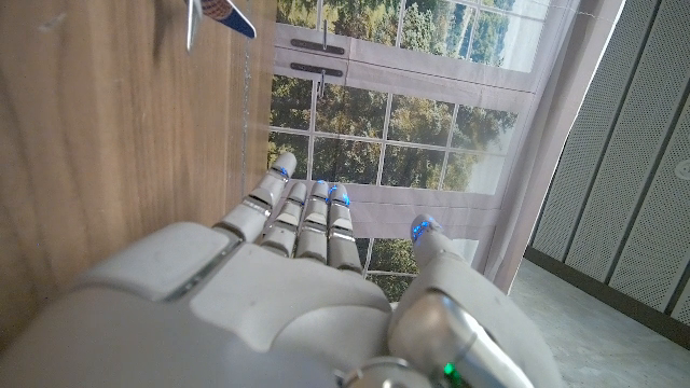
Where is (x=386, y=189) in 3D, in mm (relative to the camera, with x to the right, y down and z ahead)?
(108, -36, 699)

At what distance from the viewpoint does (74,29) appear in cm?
8.9

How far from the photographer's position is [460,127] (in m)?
0.689

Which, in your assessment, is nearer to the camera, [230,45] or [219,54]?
[219,54]

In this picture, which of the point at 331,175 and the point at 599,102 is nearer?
the point at 331,175

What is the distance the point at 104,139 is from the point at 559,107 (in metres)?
0.952

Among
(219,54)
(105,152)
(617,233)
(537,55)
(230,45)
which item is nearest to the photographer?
(105,152)

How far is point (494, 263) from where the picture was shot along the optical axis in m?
0.838

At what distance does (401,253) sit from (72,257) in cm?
73.6

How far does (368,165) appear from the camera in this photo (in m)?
0.670

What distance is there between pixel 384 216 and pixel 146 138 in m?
0.629

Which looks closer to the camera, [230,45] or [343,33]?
[230,45]

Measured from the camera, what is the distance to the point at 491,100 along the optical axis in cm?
68.1

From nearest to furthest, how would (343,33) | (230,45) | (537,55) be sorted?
(230,45)
(343,33)
(537,55)

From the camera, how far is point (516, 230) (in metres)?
0.800

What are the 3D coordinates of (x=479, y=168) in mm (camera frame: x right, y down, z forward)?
(396, -96, 735)

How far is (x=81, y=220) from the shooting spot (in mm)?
99

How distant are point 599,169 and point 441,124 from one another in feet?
3.539

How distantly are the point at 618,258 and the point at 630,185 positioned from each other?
0.301 meters

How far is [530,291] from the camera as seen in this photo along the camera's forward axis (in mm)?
1107

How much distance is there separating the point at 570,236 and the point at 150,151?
1710mm

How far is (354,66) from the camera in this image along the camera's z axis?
1.955 feet

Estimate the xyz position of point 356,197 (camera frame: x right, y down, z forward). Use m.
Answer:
(0.020, -0.013, 0.689)
